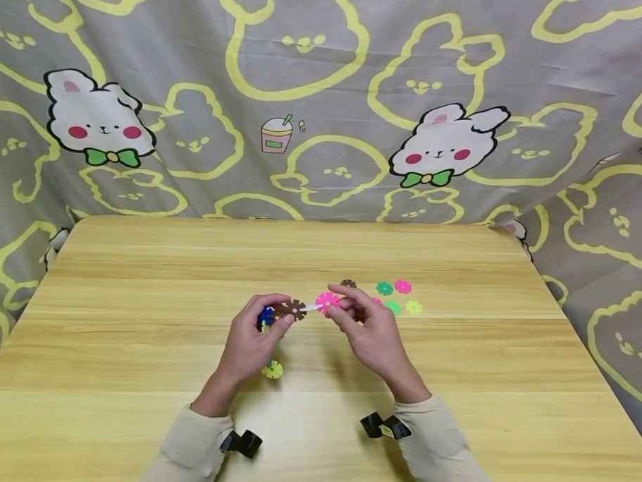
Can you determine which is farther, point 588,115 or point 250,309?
point 588,115

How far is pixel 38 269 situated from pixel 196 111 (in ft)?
1.435

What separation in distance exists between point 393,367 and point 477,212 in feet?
1.722

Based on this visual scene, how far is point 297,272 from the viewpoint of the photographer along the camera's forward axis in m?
0.658

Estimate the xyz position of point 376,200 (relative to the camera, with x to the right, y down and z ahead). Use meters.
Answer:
(0.119, -0.099, 0.730)

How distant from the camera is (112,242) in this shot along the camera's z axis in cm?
65.4

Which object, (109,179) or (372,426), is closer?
(372,426)

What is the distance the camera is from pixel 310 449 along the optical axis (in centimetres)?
46.8

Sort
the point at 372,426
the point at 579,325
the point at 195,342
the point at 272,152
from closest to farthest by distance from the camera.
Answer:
1. the point at 372,426
2. the point at 195,342
3. the point at 272,152
4. the point at 579,325

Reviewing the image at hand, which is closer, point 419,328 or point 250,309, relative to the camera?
point 250,309

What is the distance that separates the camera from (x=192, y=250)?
2.181 feet

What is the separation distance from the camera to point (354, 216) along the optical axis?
75.5 centimetres

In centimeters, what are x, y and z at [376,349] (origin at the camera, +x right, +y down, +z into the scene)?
(6.5, 14.2, 39.6)

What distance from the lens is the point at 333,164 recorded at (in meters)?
0.642

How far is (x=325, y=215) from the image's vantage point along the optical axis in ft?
2.439

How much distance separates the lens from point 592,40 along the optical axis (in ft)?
1.675

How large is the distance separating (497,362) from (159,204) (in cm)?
73.2

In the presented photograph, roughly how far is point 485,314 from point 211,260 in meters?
0.542

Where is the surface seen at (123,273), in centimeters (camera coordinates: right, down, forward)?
(-38.6, 7.0, 60.8)

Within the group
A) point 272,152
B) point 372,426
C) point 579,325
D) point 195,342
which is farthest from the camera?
point 579,325

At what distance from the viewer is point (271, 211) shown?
29.25 inches

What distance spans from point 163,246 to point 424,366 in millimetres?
558

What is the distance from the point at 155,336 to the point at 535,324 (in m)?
0.689
